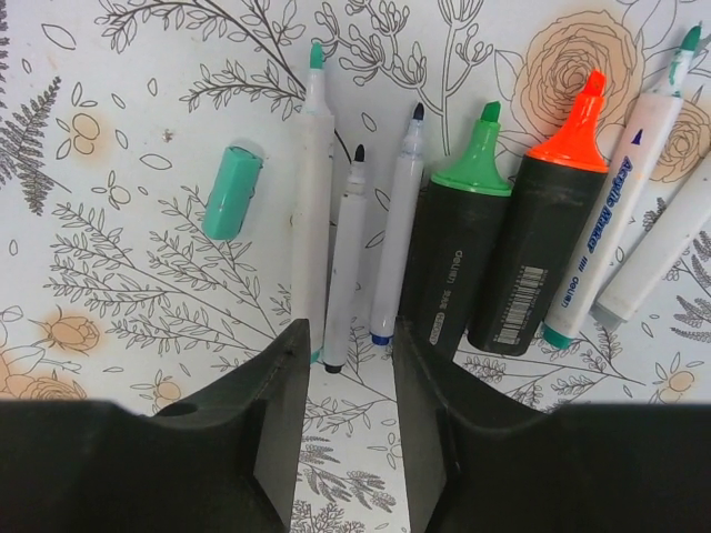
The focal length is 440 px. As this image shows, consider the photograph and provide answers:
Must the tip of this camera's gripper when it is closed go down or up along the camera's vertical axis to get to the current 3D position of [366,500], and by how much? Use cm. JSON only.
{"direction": "down", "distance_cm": 9.4}

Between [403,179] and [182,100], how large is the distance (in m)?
0.077

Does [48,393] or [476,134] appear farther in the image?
[48,393]

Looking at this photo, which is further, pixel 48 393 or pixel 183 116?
pixel 48 393

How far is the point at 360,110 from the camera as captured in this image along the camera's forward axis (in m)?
0.143

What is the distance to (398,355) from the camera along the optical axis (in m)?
0.130

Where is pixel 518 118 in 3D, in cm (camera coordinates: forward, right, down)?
(14.4, 5.4, -5.1)

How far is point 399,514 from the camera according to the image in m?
0.217

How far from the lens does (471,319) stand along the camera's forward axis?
166 mm

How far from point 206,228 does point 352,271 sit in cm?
5.4

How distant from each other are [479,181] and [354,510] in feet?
0.564

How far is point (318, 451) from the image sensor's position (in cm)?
20.1

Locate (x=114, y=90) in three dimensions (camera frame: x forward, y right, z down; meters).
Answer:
(0.140, -0.078, -0.059)

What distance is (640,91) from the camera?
141mm

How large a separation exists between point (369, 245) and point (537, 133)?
0.069 metres

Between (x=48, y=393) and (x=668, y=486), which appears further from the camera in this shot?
(x=48, y=393)

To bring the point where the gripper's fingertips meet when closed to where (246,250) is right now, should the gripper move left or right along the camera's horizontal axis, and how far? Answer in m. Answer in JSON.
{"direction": "left", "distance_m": 0.039}

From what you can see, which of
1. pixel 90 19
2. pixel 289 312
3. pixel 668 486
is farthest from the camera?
pixel 289 312

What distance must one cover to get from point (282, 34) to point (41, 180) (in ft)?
0.324

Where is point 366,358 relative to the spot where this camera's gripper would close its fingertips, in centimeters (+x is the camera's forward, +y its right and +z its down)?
(3.2, 0.6, 1.7)

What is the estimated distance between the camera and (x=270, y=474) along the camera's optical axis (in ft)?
0.262

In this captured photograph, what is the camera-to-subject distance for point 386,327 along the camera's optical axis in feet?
0.538

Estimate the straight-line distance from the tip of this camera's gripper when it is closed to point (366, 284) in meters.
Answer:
0.024

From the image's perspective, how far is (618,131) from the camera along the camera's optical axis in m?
0.146

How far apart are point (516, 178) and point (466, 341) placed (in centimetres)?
6.9

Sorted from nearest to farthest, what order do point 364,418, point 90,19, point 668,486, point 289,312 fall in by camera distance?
1. point 668,486
2. point 90,19
3. point 289,312
4. point 364,418

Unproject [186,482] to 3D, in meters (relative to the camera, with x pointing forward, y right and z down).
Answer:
(0.050, -0.020, 0.024)
